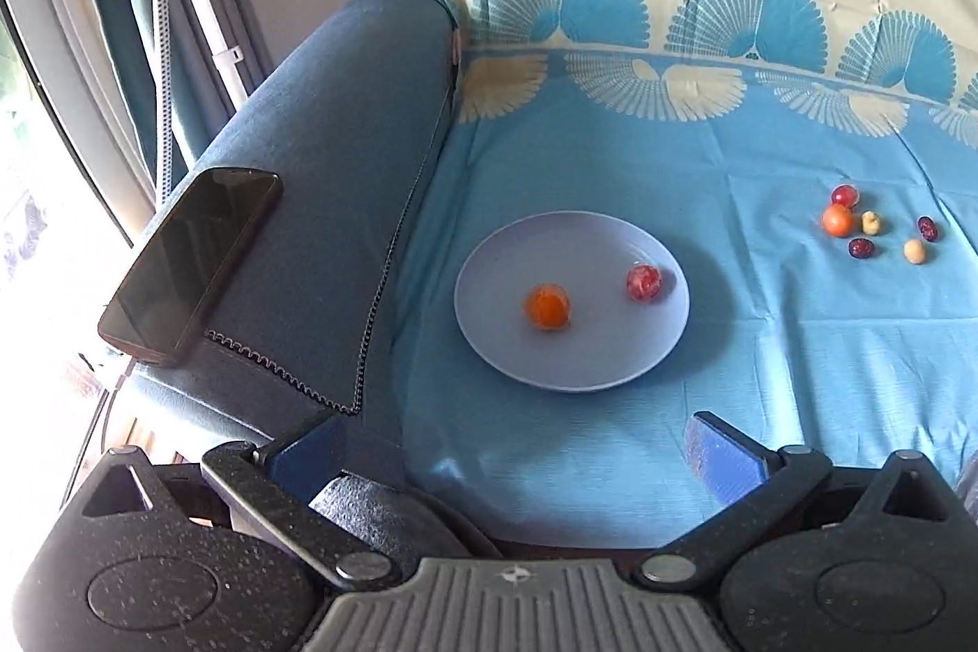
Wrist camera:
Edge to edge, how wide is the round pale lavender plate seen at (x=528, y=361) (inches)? 7.9 inches, roughly.
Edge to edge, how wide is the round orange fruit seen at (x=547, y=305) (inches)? 1.5 inches, roughly.
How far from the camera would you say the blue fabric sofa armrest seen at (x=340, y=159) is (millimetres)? Looks like 411 millimetres.
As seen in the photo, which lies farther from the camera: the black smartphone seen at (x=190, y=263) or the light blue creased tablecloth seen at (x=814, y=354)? The light blue creased tablecloth is further away.
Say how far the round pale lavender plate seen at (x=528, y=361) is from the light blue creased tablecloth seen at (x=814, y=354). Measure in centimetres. That's roughly 25.2 centimetres.
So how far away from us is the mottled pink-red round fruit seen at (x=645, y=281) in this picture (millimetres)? 439 millimetres from the camera.
